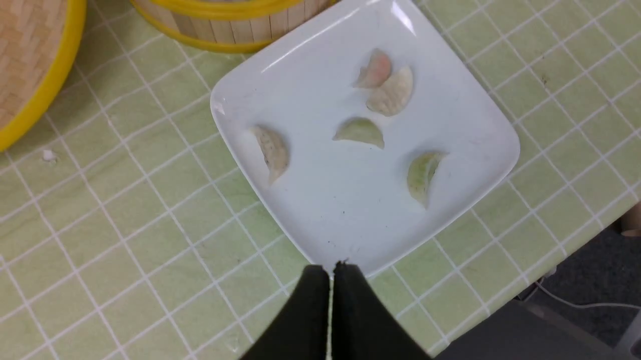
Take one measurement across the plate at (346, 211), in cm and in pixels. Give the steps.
Physical size ≈ 23.7 cm
Opposite edges: (292, 31), (436, 233)
Size in the image = √((436 - 292)² + (233 - 31)²) = 248 px
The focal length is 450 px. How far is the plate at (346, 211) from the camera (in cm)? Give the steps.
Distance = focal length × physical size / size in the image = 450 × 23.7 / 248 = 43.0 cm
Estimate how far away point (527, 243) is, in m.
0.431
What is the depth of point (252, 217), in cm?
42.0
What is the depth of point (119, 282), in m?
0.404
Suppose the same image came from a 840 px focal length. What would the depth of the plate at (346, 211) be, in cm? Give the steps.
Distance = focal length × physical size / size in the image = 840 × 23.7 / 248 = 80.3 cm
